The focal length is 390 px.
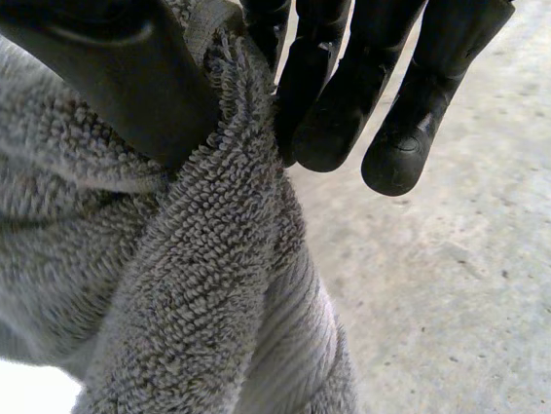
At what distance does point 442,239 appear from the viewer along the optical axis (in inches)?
24.51

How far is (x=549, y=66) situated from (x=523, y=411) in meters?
0.574

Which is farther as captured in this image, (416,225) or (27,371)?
(416,225)

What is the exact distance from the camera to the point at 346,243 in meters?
0.642

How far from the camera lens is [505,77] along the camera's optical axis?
68.2 cm

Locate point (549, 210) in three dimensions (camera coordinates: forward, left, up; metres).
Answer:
(0.613, -0.437, -0.006)

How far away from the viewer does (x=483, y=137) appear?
25.82 inches

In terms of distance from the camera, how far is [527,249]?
60.2cm

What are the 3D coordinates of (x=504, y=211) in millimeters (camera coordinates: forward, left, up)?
(621, -370, -8)

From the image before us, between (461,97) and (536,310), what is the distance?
0.367 meters

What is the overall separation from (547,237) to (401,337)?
0.278 metres

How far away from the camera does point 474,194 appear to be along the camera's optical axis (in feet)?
2.079

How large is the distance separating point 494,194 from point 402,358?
30.4 cm

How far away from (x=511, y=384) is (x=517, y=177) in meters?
0.318

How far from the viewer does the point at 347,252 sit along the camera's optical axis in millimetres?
638

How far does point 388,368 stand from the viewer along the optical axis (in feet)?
1.942

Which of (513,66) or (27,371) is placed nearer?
(27,371)

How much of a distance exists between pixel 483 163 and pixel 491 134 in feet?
0.178

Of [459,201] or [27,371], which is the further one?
[459,201]

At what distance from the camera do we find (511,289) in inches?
23.27

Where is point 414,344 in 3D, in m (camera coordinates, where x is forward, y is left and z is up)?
(0.594, -0.212, -0.210)
